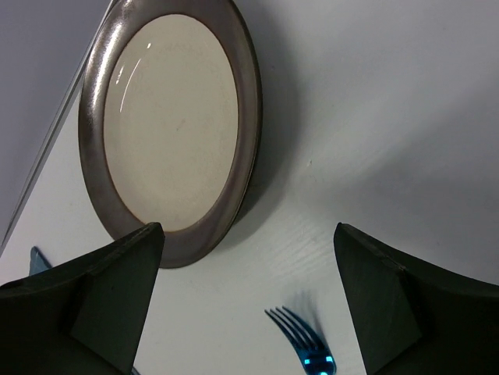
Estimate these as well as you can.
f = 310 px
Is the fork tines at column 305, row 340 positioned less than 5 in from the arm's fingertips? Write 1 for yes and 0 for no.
1
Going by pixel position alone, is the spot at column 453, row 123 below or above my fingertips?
above
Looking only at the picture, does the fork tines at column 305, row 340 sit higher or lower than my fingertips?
lower
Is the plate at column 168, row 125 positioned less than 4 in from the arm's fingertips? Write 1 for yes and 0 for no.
0
